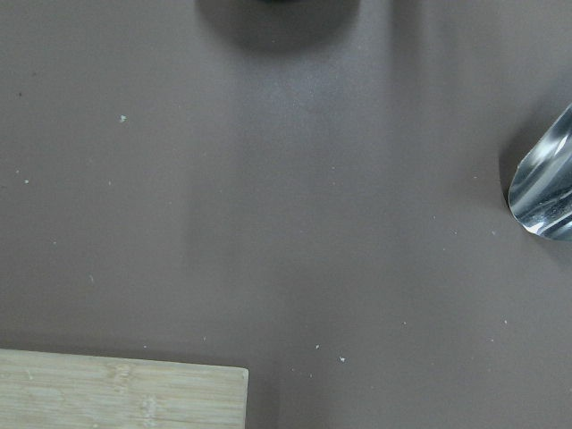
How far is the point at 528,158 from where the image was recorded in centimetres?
29.0

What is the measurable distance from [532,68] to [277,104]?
0.667 ft

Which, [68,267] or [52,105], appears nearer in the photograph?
[68,267]

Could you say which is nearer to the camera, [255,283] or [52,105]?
[255,283]

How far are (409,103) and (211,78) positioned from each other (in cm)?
15.9

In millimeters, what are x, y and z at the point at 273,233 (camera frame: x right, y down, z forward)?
(-10, 15, 311)

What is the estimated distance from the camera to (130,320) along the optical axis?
30.5 cm

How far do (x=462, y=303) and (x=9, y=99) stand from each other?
38.9 cm

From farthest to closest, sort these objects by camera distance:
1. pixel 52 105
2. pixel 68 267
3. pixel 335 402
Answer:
pixel 52 105 → pixel 68 267 → pixel 335 402

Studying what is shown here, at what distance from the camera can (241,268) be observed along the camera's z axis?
1.011ft

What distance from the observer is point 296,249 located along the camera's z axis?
0.31 meters

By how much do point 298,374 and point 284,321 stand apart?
39 mm

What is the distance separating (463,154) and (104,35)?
30.5cm

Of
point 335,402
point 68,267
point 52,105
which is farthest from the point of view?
point 52,105

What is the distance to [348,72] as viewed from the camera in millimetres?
329

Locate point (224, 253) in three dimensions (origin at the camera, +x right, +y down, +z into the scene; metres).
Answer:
(-0.047, 0.030, 0.310)

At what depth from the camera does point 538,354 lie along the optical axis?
291 millimetres

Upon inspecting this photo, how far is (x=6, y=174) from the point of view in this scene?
326 millimetres

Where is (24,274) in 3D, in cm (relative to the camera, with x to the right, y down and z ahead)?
(-19.9, 4.7, 31.3)

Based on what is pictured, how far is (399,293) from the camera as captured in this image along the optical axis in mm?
301

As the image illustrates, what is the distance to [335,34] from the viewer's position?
1.100 feet

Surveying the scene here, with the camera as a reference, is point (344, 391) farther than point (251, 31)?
No

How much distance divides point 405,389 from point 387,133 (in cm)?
18.8
